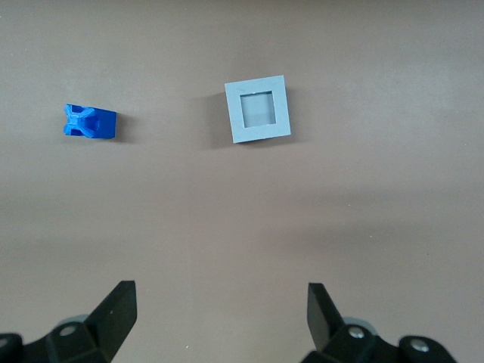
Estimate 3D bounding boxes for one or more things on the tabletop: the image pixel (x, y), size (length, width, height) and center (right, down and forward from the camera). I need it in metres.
1. blue plastic block: [90, 122]; [0.051, 0.045, 0.093]; [-0.239, -0.094, 0.468] m

